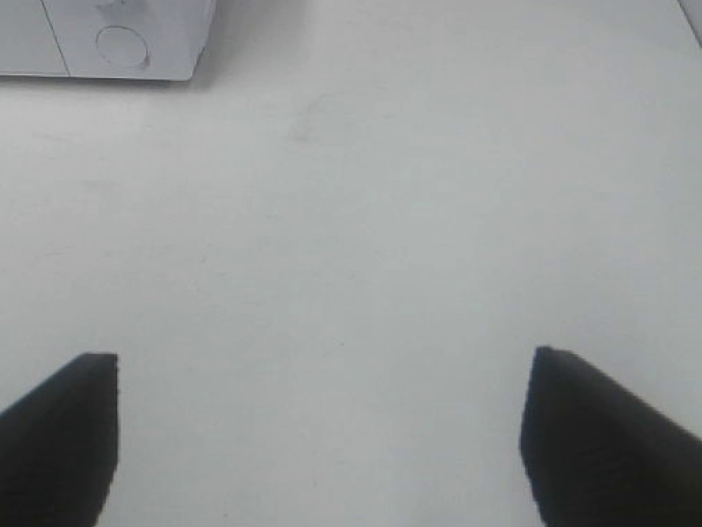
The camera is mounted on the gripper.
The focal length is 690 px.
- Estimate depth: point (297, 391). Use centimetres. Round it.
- 38 centimetres
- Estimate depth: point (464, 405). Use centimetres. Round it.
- 38 centimetres
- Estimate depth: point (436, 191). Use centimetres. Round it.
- 47 centimetres
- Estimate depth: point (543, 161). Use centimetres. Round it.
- 49 centimetres
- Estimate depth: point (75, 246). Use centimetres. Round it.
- 44 centimetres
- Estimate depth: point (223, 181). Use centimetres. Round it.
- 47 centimetres
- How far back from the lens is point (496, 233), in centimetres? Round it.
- 45 centimetres
